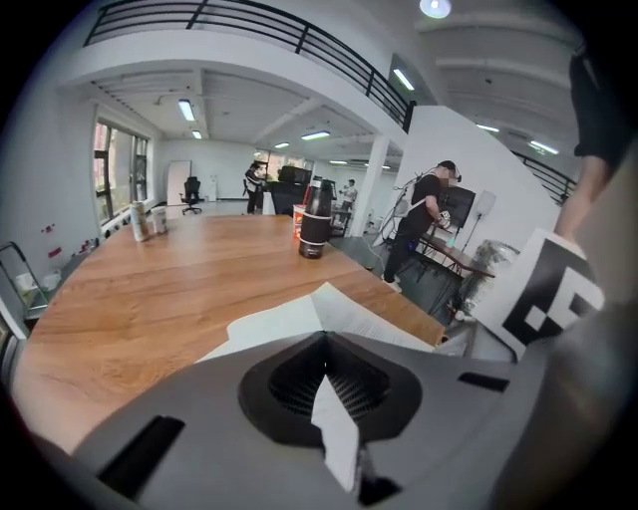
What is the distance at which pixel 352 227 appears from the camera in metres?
3.456

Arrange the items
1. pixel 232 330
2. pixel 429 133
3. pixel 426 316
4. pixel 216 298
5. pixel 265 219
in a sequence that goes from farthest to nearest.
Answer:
1. pixel 429 133
2. pixel 265 219
3. pixel 426 316
4. pixel 216 298
5. pixel 232 330

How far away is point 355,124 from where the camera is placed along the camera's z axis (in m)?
2.675

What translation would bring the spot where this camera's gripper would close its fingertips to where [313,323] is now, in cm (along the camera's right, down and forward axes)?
(-2.0, 4.8, 10.5)

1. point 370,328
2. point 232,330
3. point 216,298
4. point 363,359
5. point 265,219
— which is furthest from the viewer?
point 265,219

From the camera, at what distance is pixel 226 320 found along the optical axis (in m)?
0.232

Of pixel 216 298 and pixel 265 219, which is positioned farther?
pixel 265 219

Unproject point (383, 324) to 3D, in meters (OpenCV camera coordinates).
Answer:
(0.112, 0.124, 0.248)

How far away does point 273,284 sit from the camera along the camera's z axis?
0.350 m

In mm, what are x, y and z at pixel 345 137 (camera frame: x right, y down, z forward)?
(675, -3331, 3554)

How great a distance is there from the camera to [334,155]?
4737mm

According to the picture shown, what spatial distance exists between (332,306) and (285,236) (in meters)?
0.444

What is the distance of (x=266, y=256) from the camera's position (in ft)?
1.502

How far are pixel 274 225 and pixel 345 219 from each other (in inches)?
108.62

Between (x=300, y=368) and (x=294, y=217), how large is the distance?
0.581 metres

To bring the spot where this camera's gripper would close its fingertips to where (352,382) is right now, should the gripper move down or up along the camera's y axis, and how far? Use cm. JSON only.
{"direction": "down", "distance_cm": 1.8}

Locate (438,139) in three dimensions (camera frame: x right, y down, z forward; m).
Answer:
(2.534, -2.532, 2.269)

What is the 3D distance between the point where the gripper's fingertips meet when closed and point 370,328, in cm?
16.0

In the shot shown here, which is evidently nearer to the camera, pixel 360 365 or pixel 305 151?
pixel 360 365

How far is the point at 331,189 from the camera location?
0.393 meters

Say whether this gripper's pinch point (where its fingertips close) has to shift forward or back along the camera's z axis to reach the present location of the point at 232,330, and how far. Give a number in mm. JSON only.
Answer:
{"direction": "forward", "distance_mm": 88}

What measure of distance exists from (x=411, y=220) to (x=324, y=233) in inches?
51.94

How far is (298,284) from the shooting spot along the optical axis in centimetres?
36.7

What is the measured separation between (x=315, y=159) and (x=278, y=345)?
6327mm

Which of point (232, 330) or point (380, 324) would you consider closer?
point (232, 330)

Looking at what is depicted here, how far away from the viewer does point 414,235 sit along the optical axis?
54.76 inches

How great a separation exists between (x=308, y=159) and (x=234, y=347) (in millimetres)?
6175
